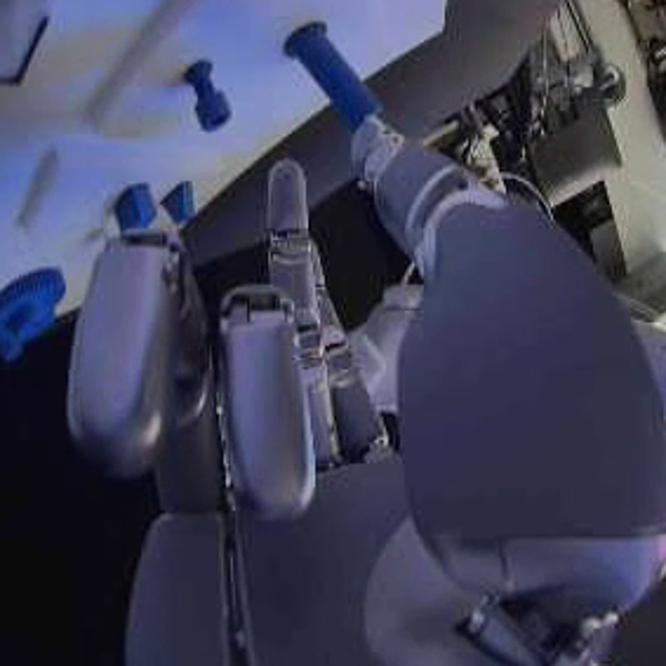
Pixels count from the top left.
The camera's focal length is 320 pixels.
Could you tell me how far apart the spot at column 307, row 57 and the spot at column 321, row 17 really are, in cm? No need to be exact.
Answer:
Roughly 2 centimeters.
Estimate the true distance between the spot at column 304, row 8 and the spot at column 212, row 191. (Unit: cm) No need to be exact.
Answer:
Around 17 centimeters, point to point.
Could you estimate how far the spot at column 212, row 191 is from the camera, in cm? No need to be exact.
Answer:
It's 25 centimeters away.
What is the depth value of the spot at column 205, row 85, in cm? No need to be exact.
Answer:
The spot at column 205, row 85 sits about 10 centimeters away.
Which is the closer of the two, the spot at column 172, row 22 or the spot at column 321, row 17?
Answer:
The nearer one is the spot at column 172, row 22.
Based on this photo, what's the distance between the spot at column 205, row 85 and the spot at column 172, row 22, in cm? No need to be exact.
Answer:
That's roughly 3 centimeters.
